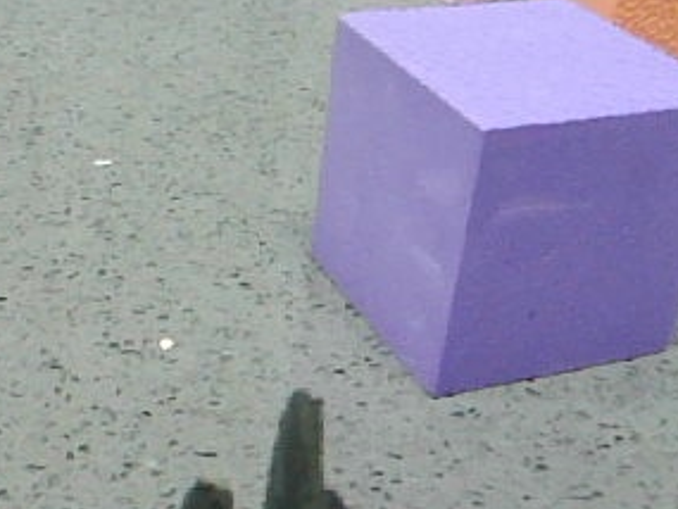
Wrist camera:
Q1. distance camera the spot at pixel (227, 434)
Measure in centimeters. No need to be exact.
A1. About 22 centimeters.

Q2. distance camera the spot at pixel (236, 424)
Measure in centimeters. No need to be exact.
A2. About 22 centimeters.

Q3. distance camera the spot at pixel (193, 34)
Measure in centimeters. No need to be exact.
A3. About 40 centimeters.

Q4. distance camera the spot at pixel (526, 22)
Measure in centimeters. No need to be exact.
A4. About 26 centimeters.

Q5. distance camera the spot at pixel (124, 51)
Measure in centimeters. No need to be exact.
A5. About 38 centimeters.

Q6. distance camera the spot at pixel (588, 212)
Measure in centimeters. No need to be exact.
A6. About 23 centimeters.

